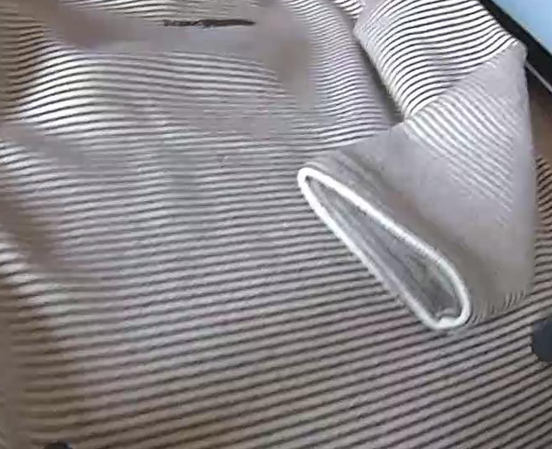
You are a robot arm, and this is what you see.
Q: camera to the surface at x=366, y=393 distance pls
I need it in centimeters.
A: 17.5 cm
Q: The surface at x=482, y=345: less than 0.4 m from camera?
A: yep
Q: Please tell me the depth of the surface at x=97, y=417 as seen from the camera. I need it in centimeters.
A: 14.8 cm
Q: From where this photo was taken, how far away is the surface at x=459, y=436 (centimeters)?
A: 17.2 cm
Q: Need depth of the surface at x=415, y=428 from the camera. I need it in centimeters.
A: 17.0 cm
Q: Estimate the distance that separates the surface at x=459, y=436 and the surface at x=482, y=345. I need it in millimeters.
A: 38 mm
